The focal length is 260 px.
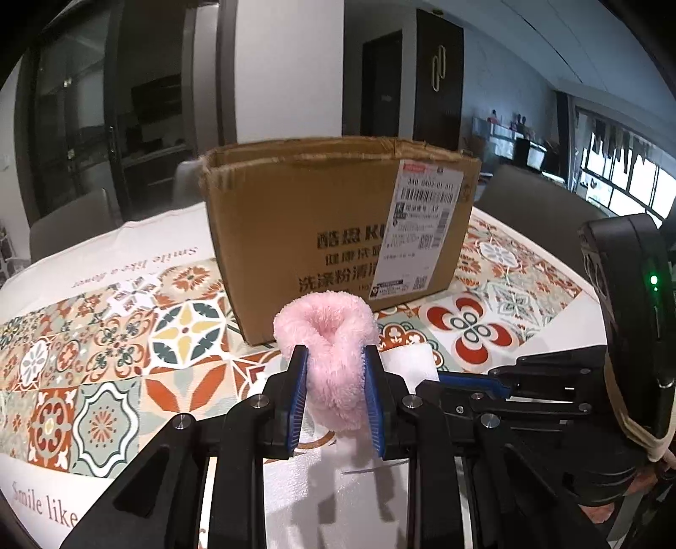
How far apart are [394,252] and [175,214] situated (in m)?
0.515

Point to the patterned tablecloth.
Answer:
(106, 338)

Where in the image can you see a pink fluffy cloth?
(330,342)

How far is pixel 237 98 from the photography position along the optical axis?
3.219 ft

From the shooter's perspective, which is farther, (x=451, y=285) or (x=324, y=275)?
(x=451, y=285)

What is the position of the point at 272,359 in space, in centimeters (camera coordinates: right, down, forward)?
(-5.2, 6.0, 20.6)

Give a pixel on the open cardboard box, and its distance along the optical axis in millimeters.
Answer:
(313,211), 161 millimeters

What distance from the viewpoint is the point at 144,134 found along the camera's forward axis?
7.297 feet

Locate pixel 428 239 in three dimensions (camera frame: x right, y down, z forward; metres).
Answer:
(0.083, -0.042, 0.218)

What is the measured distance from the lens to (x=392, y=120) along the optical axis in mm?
2421

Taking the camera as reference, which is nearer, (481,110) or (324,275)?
(324,275)

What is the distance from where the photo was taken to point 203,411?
0.161 m

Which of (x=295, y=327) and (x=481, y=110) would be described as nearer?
(x=295, y=327)

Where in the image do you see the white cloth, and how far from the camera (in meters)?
[416, 365], 0.162 meters

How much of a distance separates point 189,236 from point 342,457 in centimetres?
41.4

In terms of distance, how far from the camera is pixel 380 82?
93.07 inches

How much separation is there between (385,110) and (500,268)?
2.980 metres

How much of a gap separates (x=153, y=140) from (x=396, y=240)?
144.99 inches

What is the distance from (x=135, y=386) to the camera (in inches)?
6.56

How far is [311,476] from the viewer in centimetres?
13.0

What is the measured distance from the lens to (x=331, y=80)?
1082 millimetres
